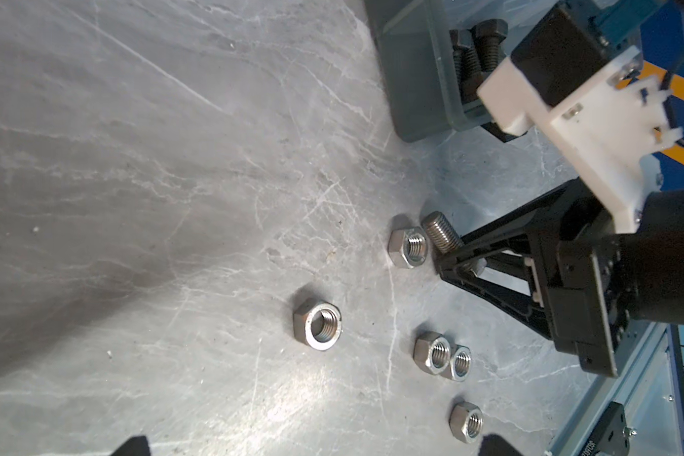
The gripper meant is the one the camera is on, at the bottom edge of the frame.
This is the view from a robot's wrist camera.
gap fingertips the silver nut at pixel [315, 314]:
9.2 centimeters.
